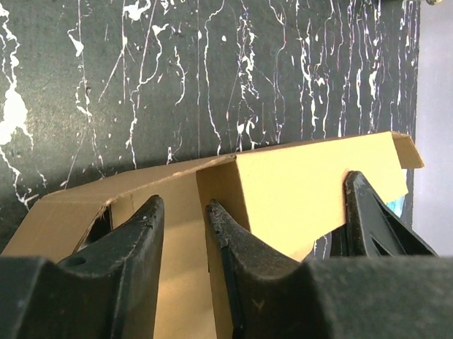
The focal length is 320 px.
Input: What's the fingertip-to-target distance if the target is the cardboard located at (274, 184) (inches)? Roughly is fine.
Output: 2 in, roughly.
